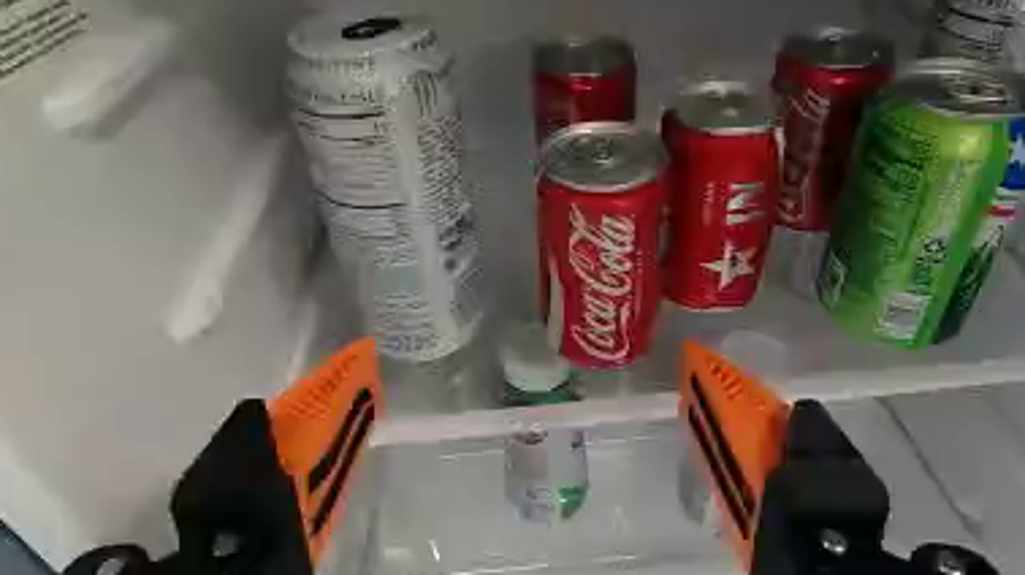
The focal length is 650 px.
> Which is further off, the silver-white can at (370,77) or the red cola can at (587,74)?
the red cola can
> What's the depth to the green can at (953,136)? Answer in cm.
23.8 centimeters
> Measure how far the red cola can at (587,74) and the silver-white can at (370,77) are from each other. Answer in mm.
141 millimeters
